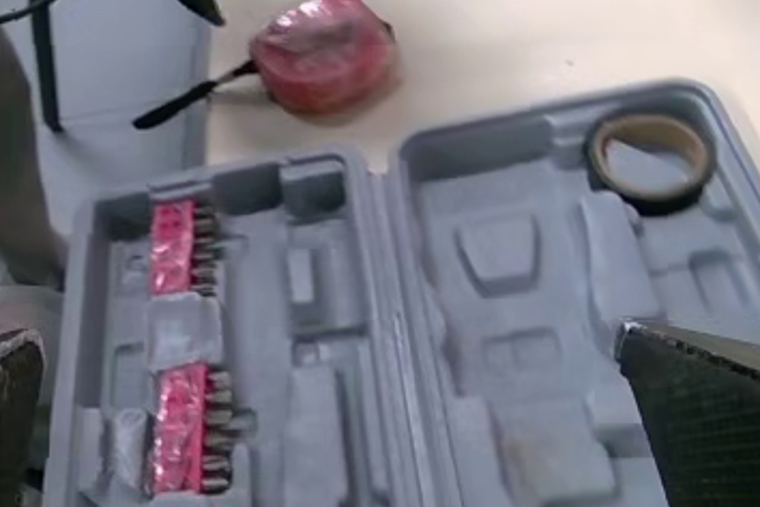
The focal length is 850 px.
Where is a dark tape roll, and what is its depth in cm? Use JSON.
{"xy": [645, 129], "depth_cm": 31.1}
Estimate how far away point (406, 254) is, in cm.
30.1
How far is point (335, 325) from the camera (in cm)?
29.9
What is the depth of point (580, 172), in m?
0.313
